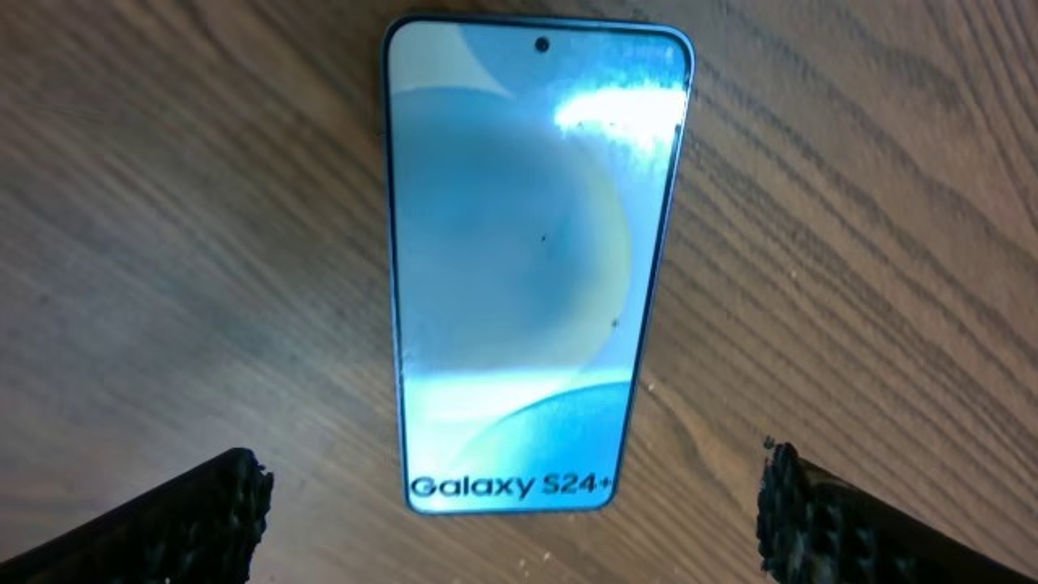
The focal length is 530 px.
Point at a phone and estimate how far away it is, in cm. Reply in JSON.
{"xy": [539, 103], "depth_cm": 13.0}
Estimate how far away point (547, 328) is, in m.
0.158
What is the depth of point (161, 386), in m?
0.164
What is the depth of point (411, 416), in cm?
16.7
